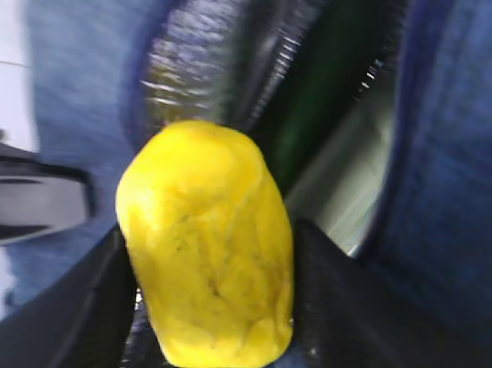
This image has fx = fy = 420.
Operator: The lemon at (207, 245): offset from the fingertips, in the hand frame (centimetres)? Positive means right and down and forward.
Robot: -0.1, -1.4, -1.8
